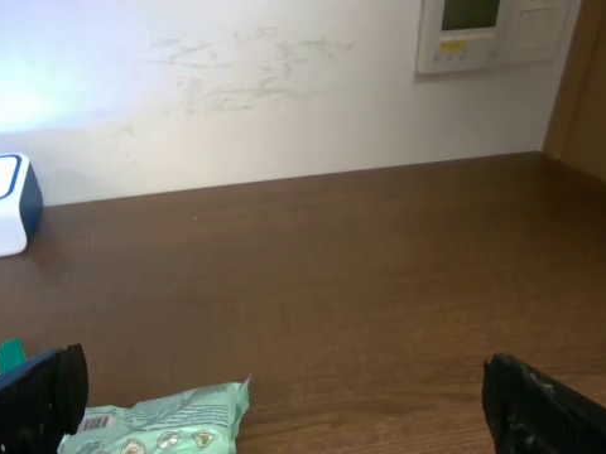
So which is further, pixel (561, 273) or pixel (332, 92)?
pixel (332, 92)

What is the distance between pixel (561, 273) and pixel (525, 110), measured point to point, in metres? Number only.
0.361

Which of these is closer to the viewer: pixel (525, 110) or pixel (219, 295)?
pixel (219, 295)

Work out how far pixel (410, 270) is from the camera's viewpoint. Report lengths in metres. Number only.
0.423

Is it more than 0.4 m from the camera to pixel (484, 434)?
No

